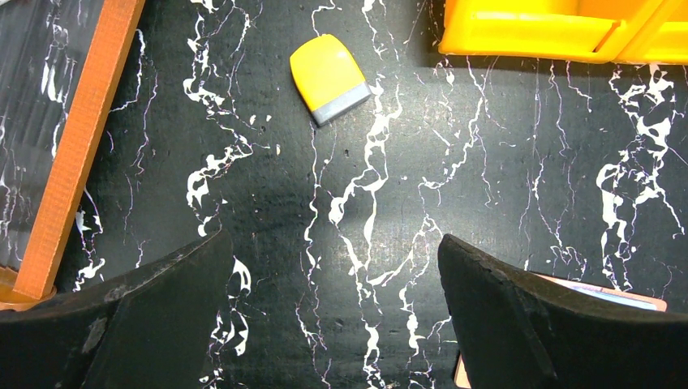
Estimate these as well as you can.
[INFO] range to the point at [406, 320] (centimetres): 28
[INFO] Distance (the point at [255, 48], the point at [406, 320]) (centimetres): 24
[INFO] the point at [124, 87] to the point at [573, 82] straight line (centimetres): 34
